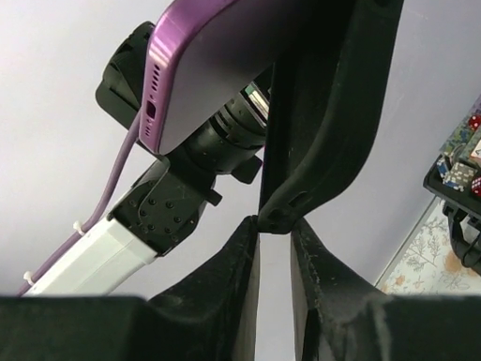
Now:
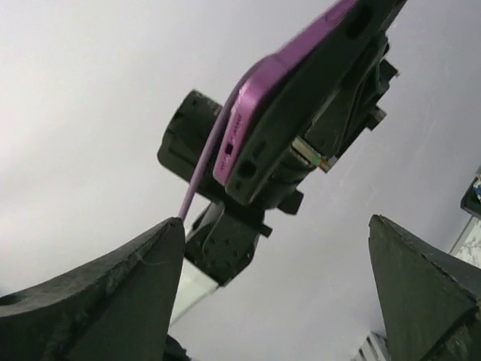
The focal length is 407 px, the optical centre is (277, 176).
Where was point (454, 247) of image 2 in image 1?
[416, 226]
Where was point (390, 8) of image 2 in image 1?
moved
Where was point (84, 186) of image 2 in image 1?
[24, 153]
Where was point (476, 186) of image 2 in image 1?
[440, 163]
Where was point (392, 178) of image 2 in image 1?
hidden
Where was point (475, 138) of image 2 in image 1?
[443, 114]
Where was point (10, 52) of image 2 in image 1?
out of view
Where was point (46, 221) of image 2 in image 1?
out of view
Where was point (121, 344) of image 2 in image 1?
on the gripper
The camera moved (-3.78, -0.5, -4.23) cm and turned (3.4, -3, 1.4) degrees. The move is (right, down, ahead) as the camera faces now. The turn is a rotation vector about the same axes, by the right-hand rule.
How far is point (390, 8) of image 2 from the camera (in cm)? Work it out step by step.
In image 1: it moved, so can't triangulate
Depth by eye ≈ 15.3 cm
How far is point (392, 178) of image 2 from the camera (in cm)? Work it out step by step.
In image 1: hidden, so can't triangulate
Depth by eye ≈ 77.5 cm
